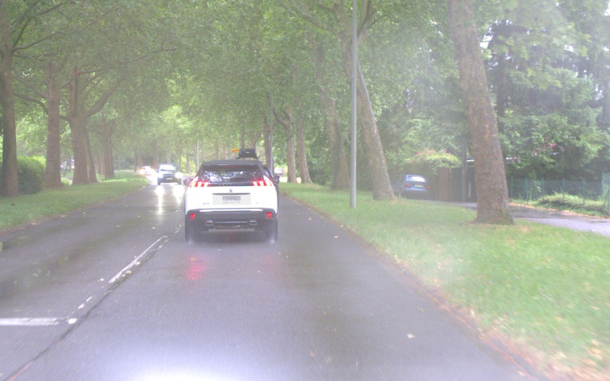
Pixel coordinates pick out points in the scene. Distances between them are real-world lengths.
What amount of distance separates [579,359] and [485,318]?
291 cm

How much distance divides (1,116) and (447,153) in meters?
27.0

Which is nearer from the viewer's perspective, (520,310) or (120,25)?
(520,310)

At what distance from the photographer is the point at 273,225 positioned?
22202mm

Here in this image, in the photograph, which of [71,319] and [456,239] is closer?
[71,319]

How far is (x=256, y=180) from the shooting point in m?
22.1

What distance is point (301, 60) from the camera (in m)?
61.6

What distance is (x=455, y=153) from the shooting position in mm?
66058

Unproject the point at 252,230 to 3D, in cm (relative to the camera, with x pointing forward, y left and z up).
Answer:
(2225, 96, -74)

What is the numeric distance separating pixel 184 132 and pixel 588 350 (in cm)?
1408

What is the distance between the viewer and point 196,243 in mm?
21571

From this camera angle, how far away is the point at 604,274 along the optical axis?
14.2 metres

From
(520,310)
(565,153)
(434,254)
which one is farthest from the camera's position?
(565,153)

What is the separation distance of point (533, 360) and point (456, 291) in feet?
13.5

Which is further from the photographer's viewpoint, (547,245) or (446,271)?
(547,245)

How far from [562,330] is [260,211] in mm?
12757

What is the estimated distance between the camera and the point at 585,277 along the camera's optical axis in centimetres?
1400

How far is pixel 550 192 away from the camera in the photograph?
51.9m

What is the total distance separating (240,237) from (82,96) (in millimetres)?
57510

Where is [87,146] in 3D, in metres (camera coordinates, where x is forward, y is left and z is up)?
(77.58, 13.90, 2.77)

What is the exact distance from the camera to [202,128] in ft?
72.2

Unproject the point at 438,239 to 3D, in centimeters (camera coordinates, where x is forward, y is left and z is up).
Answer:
(2055, -224, -82)

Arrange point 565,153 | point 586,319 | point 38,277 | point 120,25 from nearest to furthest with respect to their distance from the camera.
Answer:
point 586,319 < point 38,277 < point 120,25 < point 565,153
